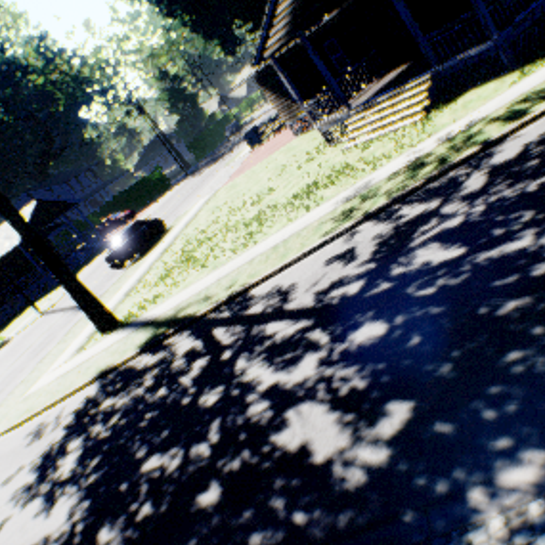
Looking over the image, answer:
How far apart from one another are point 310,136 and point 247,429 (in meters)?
25.7

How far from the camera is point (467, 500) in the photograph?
5.18m

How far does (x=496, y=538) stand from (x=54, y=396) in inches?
605

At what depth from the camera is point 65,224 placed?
6752cm

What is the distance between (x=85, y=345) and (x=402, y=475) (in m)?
17.7

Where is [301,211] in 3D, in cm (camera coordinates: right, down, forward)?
(96, -192, 1865)

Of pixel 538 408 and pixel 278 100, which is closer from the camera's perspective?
pixel 538 408

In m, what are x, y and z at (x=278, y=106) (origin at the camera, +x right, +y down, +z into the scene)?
(0.48, -9.82, 35.43)

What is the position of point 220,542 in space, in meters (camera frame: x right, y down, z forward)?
(-0.53, 2.97, 7.03)

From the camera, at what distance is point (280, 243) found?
53.8 ft

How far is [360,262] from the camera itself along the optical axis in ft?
38.2

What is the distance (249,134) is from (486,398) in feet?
139

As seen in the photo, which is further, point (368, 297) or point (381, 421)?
point (368, 297)

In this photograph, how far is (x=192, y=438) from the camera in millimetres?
9858

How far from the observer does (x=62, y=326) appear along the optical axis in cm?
2995

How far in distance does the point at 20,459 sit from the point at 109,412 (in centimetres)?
303

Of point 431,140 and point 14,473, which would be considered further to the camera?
point 431,140

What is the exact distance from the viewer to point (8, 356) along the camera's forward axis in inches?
1279

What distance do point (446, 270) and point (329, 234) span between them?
5423 millimetres

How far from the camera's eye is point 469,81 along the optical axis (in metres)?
19.3

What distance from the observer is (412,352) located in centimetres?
770

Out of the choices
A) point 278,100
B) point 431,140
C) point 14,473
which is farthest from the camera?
point 278,100

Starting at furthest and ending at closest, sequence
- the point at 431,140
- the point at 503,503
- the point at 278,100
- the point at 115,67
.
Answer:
the point at 115,67 → the point at 278,100 → the point at 431,140 → the point at 503,503
